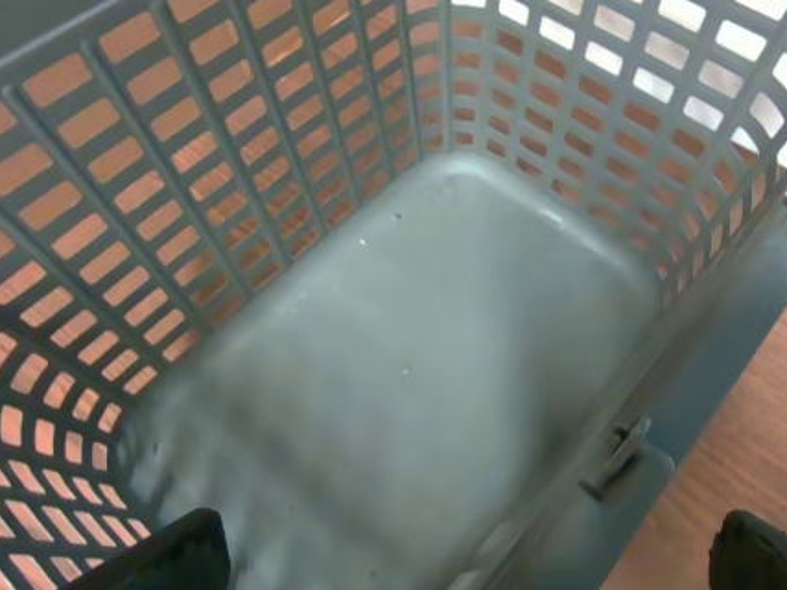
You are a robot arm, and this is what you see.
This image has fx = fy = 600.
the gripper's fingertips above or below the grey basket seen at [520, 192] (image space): Below.
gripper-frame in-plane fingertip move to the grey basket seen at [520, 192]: Right by 4 cm / down by 4 cm.
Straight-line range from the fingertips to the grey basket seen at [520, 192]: 42 cm.
